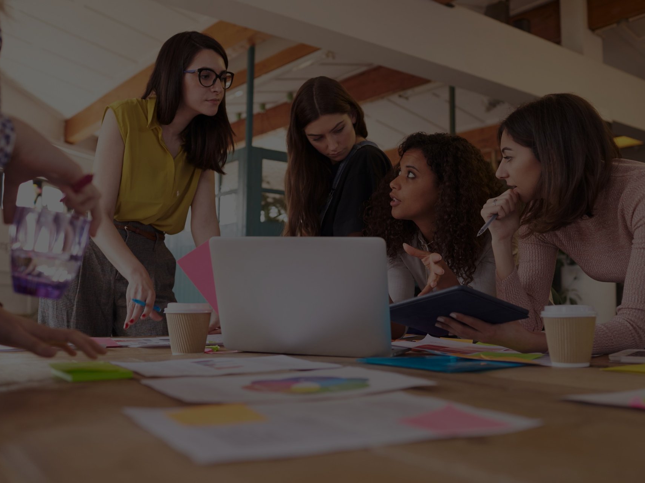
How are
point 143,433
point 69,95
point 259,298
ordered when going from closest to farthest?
point 143,433
point 259,298
point 69,95

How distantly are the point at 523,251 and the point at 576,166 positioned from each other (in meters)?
0.29

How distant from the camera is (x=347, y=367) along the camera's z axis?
2.73 ft

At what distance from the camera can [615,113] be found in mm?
4978

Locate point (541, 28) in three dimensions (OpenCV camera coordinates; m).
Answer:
(1.79, -1.74, 4.94)

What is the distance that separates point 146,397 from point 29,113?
264 inches

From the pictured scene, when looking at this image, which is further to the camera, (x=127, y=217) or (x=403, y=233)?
(x=403, y=233)

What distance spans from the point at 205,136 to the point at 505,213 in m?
0.92

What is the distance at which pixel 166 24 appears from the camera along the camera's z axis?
4286 mm

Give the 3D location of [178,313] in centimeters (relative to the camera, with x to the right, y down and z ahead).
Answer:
(-26, 13, 111)

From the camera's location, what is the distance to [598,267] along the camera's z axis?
4.97 ft

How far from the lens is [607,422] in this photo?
1.65ft

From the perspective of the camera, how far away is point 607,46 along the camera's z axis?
5262 mm

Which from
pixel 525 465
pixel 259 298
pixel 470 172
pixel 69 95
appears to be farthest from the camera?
pixel 69 95

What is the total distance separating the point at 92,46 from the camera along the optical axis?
4825 mm

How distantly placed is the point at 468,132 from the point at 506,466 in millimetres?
6272

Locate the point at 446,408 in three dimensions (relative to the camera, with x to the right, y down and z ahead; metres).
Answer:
(0.11, 0.15, 0.53)

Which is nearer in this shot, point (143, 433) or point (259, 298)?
point (143, 433)

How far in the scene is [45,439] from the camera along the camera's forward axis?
0.44 metres

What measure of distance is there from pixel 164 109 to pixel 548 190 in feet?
3.53

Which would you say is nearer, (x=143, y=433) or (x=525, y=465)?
(x=525, y=465)

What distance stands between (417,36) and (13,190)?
3386mm

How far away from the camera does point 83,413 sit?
53 centimetres
